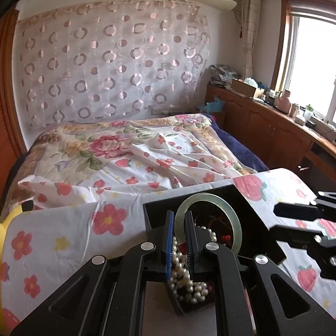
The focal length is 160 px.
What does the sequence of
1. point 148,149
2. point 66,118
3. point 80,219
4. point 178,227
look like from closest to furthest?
1. point 178,227
2. point 80,219
3. point 148,149
4. point 66,118

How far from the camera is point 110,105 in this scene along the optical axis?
1669 mm

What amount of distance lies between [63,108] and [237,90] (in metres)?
1.970

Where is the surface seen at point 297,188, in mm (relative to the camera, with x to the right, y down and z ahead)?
(315, 48, 292)

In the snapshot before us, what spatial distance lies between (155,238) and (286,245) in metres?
0.234

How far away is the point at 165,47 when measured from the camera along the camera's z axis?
143.6 cm

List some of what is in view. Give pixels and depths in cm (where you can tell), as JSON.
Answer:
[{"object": "cluttered wooden cabinet", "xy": [283, 124], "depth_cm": 105.4}, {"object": "pale green jade bangle", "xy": [235, 227]}, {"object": "black jewelry box", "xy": [255, 214], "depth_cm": 16.8}, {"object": "white pearl necklace", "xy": [197, 295]}]

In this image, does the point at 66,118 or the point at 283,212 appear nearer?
the point at 283,212

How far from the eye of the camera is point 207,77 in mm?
1825

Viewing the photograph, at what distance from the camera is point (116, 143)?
91.2 cm

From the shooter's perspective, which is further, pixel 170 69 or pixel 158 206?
pixel 170 69

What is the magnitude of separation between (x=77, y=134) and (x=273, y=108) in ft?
5.761

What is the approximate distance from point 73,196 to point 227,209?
1.611ft

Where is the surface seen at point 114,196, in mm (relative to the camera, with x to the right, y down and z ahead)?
(-198, 102, 559)

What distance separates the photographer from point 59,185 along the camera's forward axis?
0.468 meters

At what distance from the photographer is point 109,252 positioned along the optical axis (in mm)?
175

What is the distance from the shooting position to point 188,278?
133mm

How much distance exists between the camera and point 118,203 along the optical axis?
0.239 m
